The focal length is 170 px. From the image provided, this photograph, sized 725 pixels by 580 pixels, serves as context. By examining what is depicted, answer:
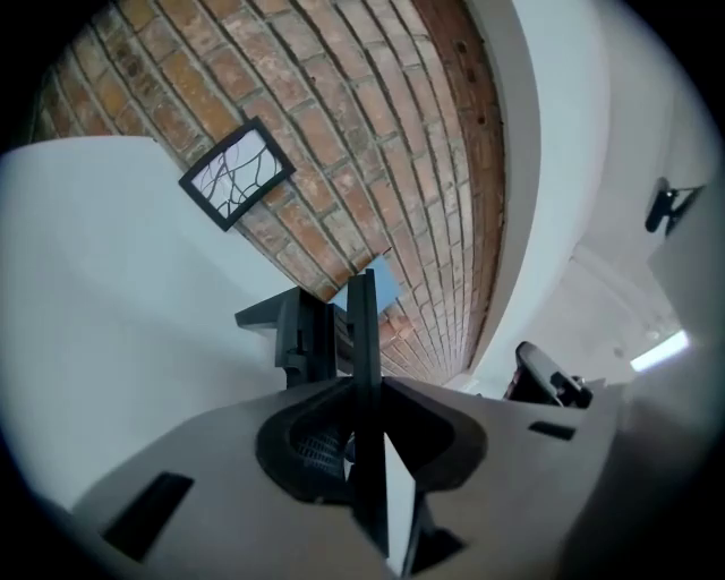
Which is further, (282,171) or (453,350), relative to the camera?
(453,350)

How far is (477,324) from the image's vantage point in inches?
43.91

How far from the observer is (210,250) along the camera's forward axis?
0.19 meters

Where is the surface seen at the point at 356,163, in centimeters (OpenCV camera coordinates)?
(-1.5, -23.7, 27.3)

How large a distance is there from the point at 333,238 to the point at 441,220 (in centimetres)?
30.2

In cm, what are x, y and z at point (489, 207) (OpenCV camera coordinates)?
(42.3, -28.1, 46.4)

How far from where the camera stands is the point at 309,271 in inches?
14.75

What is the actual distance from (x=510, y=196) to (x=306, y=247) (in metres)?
0.63

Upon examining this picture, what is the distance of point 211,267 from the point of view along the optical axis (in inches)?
7.17

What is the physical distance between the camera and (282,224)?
0.29 meters

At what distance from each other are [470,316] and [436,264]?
642 mm

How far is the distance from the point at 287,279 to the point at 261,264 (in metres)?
0.07

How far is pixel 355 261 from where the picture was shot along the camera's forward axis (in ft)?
1.34

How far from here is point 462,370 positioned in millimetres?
2272

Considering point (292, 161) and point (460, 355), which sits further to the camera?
point (460, 355)

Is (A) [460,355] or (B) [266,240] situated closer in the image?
(B) [266,240]

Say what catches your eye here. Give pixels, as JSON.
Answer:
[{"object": "black handset", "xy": [301, 338]}]

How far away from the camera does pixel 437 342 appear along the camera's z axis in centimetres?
99.1
